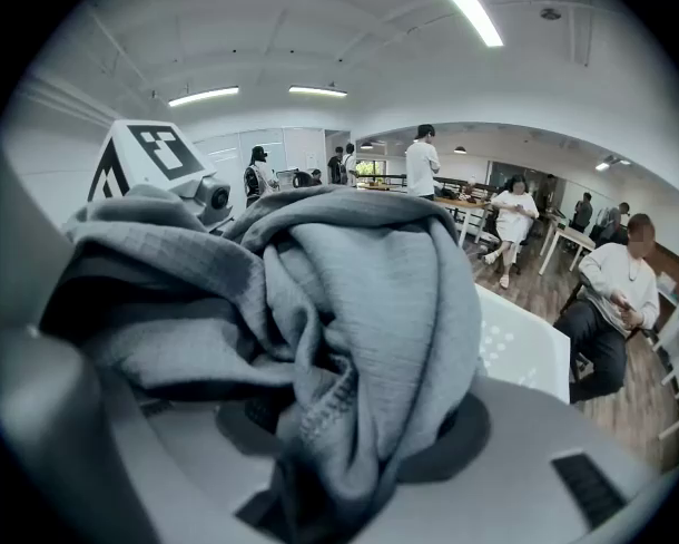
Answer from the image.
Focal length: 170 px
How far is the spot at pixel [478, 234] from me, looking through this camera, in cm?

238.2 cm or so.

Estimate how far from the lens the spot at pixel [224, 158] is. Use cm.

309.7 cm or so.

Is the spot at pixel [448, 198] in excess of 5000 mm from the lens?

No

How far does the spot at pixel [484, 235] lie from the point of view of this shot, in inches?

About 96.4 in from the camera.

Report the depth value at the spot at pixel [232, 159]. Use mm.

I'd say 3196 mm.

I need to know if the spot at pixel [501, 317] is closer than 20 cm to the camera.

Yes

